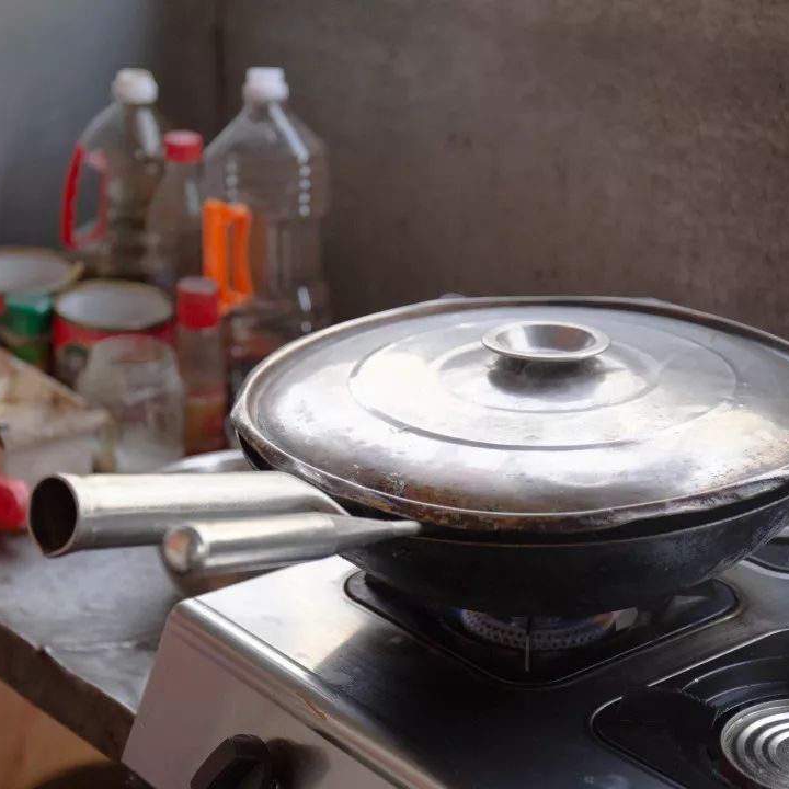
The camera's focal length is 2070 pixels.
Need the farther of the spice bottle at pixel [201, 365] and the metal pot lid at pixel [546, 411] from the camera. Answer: The spice bottle.
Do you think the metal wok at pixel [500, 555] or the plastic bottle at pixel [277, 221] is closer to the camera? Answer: The metal wok.
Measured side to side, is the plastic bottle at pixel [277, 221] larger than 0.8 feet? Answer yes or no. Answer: No.
